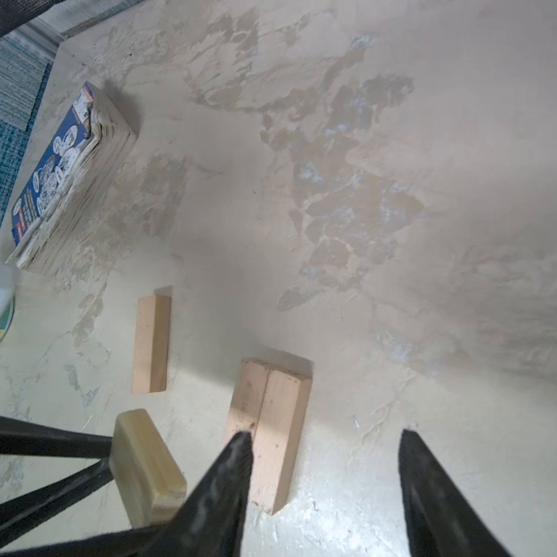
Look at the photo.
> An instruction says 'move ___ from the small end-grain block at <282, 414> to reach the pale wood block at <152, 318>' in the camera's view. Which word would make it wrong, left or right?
right
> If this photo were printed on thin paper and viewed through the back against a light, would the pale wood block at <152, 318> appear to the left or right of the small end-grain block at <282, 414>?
right
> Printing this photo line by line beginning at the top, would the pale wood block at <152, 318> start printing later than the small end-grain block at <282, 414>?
no
